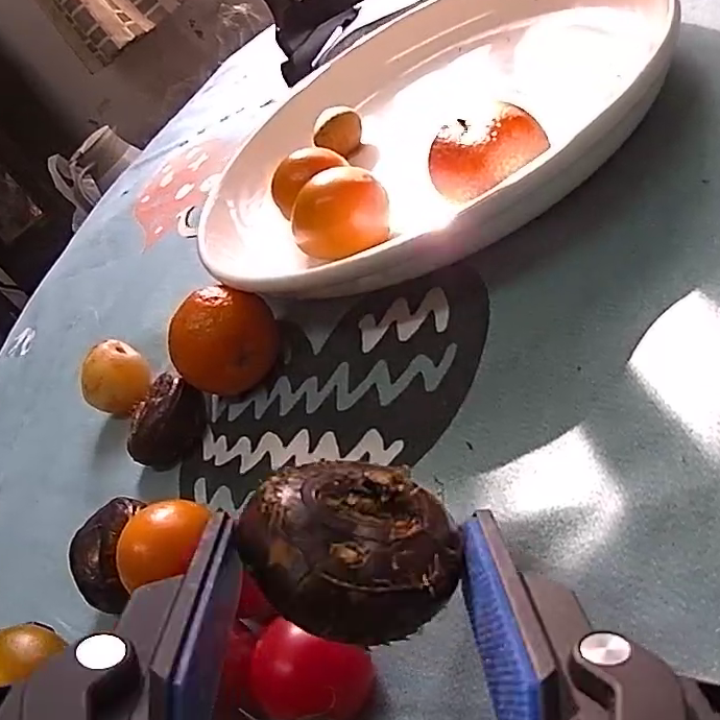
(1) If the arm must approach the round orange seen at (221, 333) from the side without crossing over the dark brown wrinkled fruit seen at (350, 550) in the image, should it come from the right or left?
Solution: left
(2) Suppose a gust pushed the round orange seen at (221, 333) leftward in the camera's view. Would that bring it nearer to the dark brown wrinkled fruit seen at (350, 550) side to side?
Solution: no
